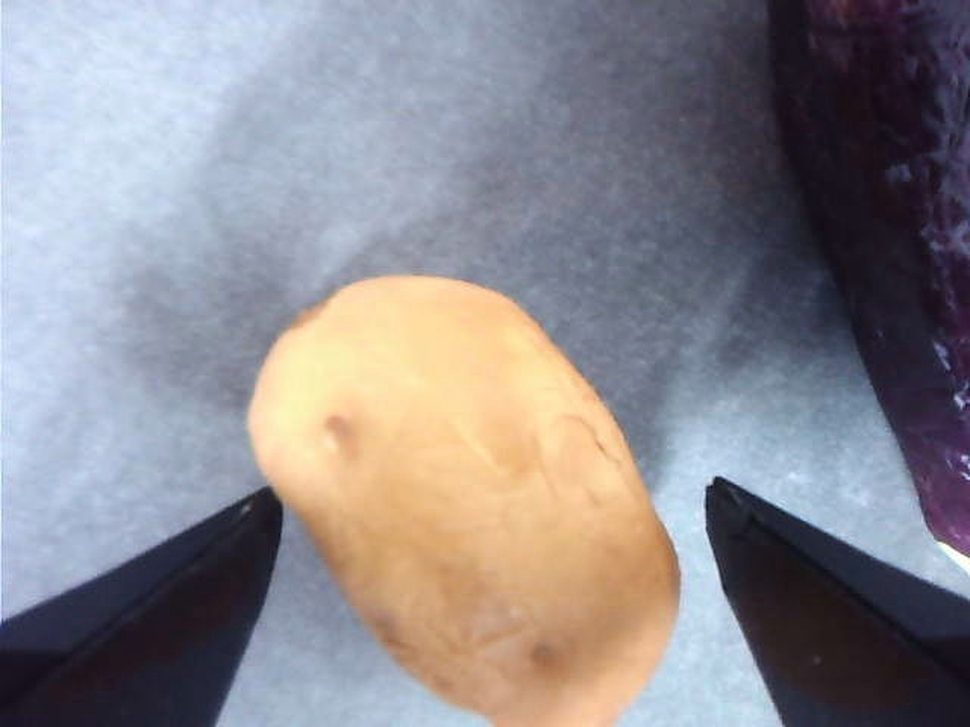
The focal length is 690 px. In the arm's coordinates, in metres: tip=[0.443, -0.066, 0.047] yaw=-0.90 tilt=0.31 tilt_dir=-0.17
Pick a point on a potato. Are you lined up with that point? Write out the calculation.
Potato: at (456, 470)
Where the gripper would land: (496, 503)
Gap right in the picture ≈ -0.011 m
Gap up in the picture ≈ 0.013 m
Picture right, in the arm's axes = (cos(yaw), sin(yaw)) = (cos(-0.90), sin(-0.90)) = (0.622, -0.783)
Picture up, in the arm's axes = (-sin(yaw), cos(yaw)) = (0.783, 0.622)
Move = gap right × picture right + gap up × picture up = -0.011 × (0.622, -0.783) + 0.013 × (0.783, 0.622) = (0.003, 0.017) m
Goal = tip + move = (0.443, -0.066) + (0.003, 0.017) = (0.446, -0.049) m
Distance to move = √(0.003² + 0.017²) = 0.017 m
Lined up (within 0.02 m)? 0.017 < 0.02, so yes
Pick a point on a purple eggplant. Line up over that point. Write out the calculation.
Purple eggplant: at (870, 71)
Where the gripper would land: (496, 503)
Gap right in the picture ≈ 0.073 m
Gap up in the picture ≈ 0.081 m
Picture right, in the arm's axes = (cos(yaw), sin(yaw)) = (cos(-0.90), sin(-0.90)) = (0.622, -0.783)
Picture up, in the arm's axes = (-sin(yaw), cos(yaw)) = (0.783, 0.622)
Move = gap right × picture right + gap up × picture up = 0.073 × (0.622, -0.783) + 0.081 × (0.783, 0.622) = (0.109, -0.007) m
Goal = tip + move = (0.443, -0.066) + (0.109, -0.007) = (0.552, -0.073) m
Distance to move = √(0.109² + (-0.007)²) = 0.109 m
Already lined up (within 0.02 m)? 0.109 ≥ 0.02, so no
